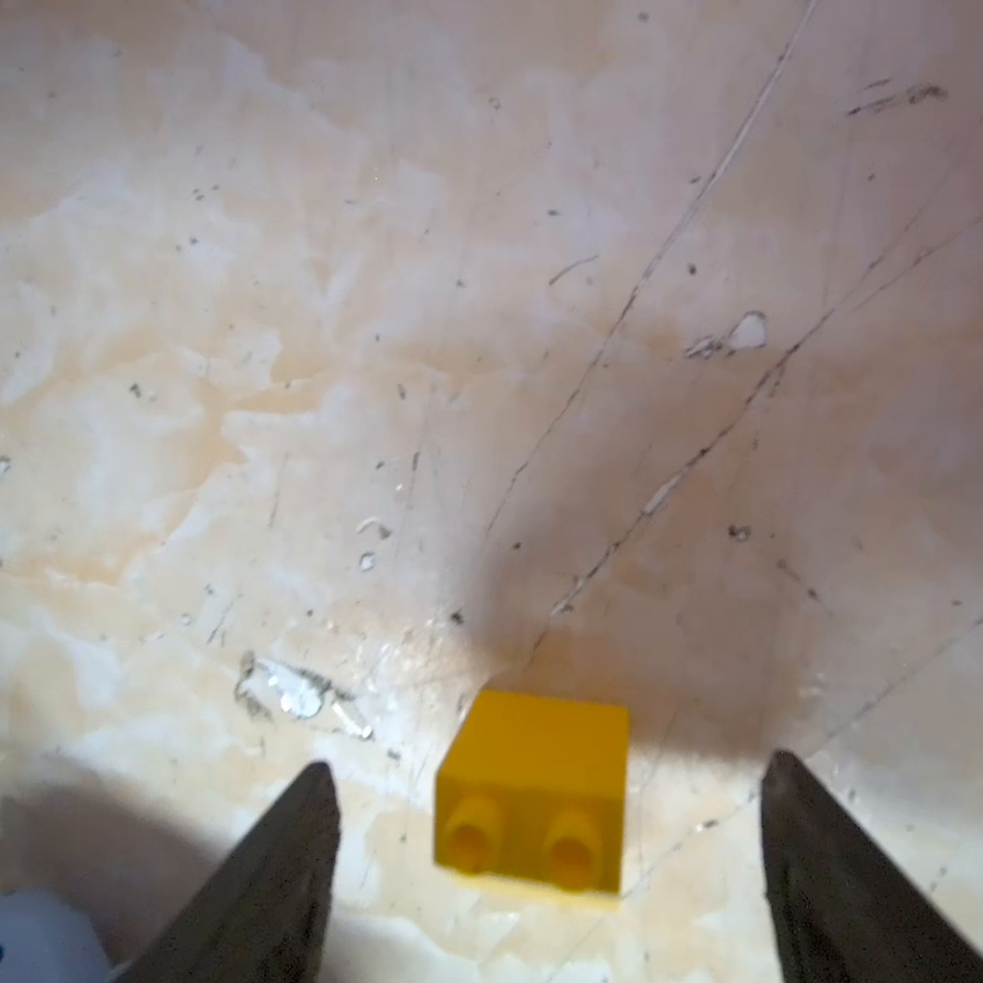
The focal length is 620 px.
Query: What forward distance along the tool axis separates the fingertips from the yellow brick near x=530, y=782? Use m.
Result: 0.006 metres ahead.
